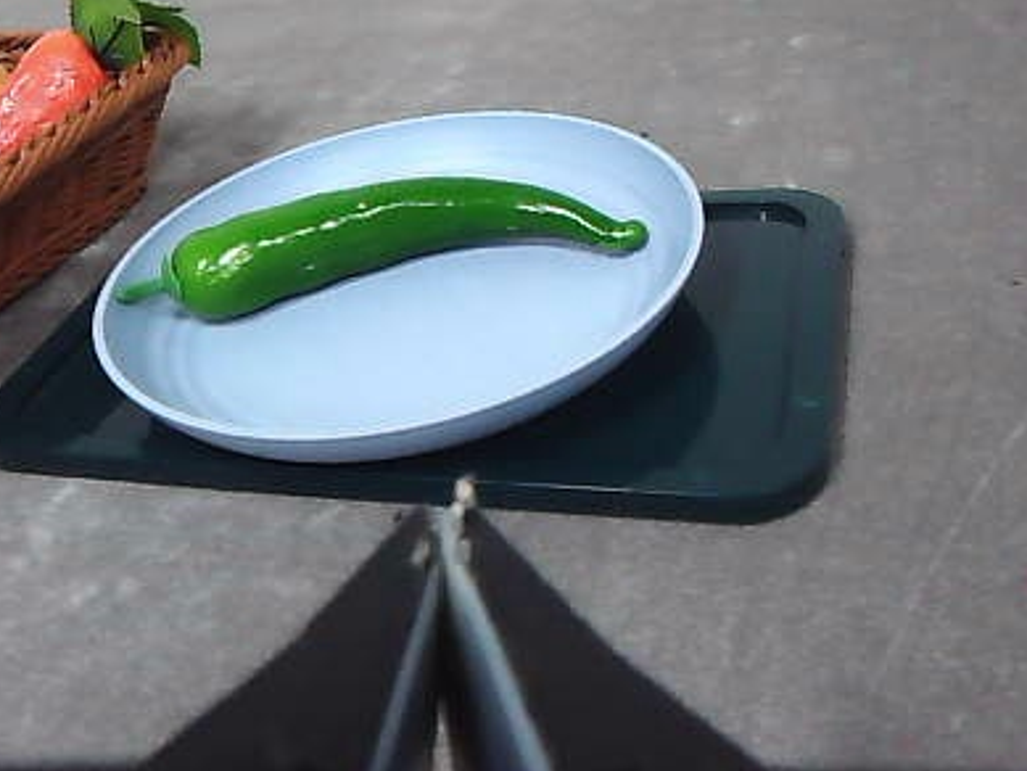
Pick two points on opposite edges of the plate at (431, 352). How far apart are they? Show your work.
True size ≈ 19.1 cm
Opposite edges: (101, 363), (701, 213)
Size in the image = √((701 - 101)² + (363 - 213)²) = 618 px
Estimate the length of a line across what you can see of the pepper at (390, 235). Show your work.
True size ≈ 14.7 cm
Opposite edges: (158, 275), (583, 203)
Size in the image = √((583 - 158)² + (275 - 203)²) = 431 px
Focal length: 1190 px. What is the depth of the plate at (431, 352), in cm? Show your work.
Distance from the camera = focal length · true size / size in the image = 1190 · 19.1 / 618 = 36.8 cm
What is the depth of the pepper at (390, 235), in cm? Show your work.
Distance from the camera = focal length · true size / size in the image = 1190 · 14.7 / 431 = 40.6 cm
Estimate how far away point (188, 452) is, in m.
0.358
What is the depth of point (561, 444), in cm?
33.3
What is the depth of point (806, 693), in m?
0.256
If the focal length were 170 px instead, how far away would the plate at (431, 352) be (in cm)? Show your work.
Distance from the camera = focal length · true size / size in the image = 170 · 19.1 / 618 = 5.3 cm
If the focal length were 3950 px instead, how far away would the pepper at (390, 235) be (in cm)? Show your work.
Distance from the camera = focal length · true size / size in the image = 3950 · 14.7 / 431 = 134.7 cm
